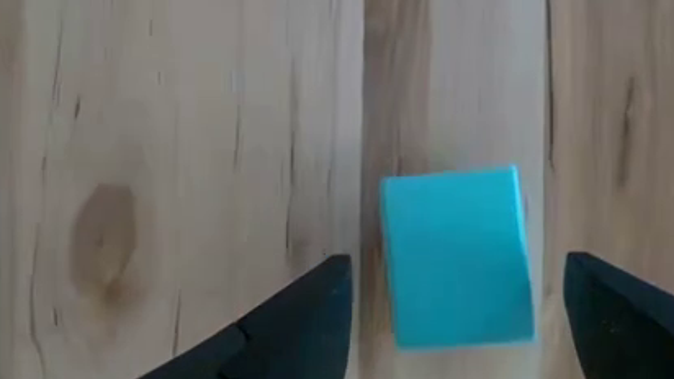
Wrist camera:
In camera coordinates, the teal block @ column 452, row 255 has a depth of 4 inches.
Given the spot at pixel column 630, row 190 and the spot at pixel column 210, row 271, the farther one from the lens is the spot at pixel column 210, row 271.
The depth of the spot at pixel column 481, row 209 is 4 inches.
The range from the camera to the spot at pixel column 624, row 142 is 5 inches.
Comparing the spot at pixel column 565, row 92 and the spot at pixel column 337, row 319, the smaller distance from the camera belongs to the spot at pixel column 337, row 319.
The spot at pixel column 296, row 224 has a depth from the camera of 6 inches.
